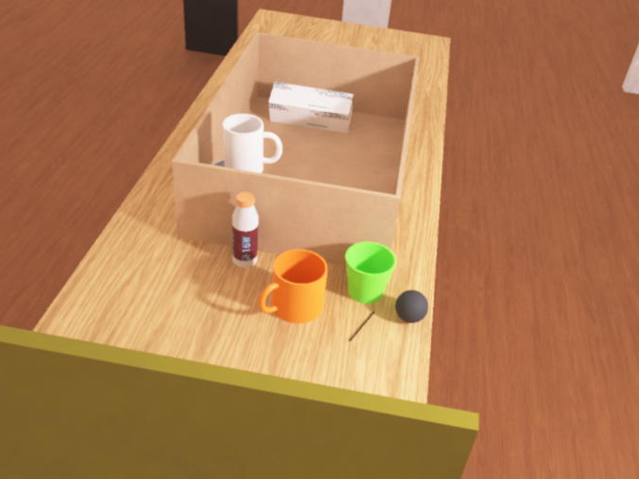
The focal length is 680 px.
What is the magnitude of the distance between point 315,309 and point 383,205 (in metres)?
0.213

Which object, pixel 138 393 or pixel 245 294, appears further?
pixel 245 294

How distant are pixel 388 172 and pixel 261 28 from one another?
0.840m

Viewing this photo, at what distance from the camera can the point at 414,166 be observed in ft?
5.070

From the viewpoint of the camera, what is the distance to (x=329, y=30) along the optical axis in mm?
2124

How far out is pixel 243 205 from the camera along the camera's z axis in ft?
3.794

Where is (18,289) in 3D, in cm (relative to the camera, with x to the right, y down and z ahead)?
(-96.8, 16.0, 220.6)

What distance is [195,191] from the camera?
1.212m

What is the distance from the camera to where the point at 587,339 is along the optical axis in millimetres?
2218

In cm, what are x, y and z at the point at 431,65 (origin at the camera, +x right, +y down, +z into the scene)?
(33.0, -51.6, 198.7)

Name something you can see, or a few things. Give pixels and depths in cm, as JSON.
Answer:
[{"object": "ball", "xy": [412, 306], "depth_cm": 111.9}, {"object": "box", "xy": [310, 107], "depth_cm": 158.3}, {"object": "mug", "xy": [295, 296], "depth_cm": 109.6}, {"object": "cup", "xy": [369, 263], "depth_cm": 121.0}]

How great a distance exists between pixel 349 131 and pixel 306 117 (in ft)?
0.365

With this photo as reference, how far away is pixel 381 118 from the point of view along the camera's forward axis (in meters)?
1.705

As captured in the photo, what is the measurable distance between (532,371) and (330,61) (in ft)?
3.775

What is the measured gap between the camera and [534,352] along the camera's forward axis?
2157 mm

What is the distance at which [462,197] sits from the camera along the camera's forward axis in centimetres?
280.9

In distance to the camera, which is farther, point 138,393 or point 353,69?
point 353,69

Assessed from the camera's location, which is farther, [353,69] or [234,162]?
[353,69]
